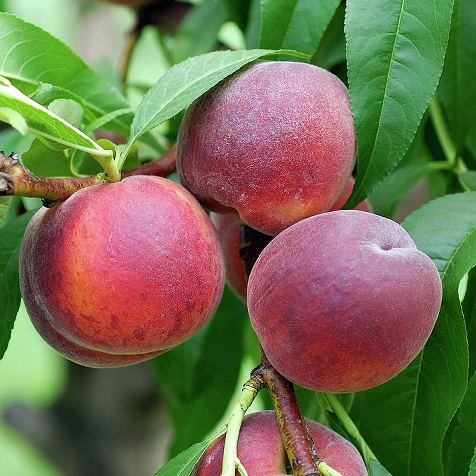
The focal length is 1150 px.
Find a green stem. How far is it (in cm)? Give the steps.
Position in the image: (349, 425)
Edges: (327, 393), (376, 459)
Apparent size = √((376 - 327)² + (459 - 393)²) = 82 px
Actual size ≈ 3.1 cm
Depth = focal length · actual size / apparent size = 1150 · 3.1 / 82 = 43.5 cm
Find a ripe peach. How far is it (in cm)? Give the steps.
Position in the image: (121, 271)
Edges: (25, 304), (215, 237)
Apparent size = √((215 - 25)² + (304 - 237)²) = 201 px
Actual size ≈ 6.9 cm
Depth = focal length · actual size / apparent size = 1150 · 6.9 / 201 = 39.5 cm
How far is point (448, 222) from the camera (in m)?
0.45
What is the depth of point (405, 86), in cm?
43.3
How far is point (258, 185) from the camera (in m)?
0.41
